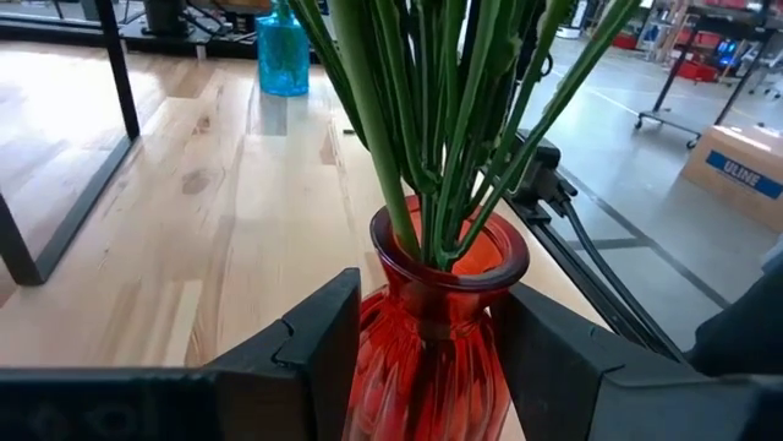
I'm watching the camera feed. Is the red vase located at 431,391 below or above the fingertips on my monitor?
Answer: below
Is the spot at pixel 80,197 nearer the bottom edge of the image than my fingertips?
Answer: no
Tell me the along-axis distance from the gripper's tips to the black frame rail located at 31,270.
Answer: 0.076 metres
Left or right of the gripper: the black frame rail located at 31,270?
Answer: left
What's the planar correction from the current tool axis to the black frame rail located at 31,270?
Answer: 0.189 metres to the left, 0.032 metres down
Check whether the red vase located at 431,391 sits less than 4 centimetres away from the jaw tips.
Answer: yes
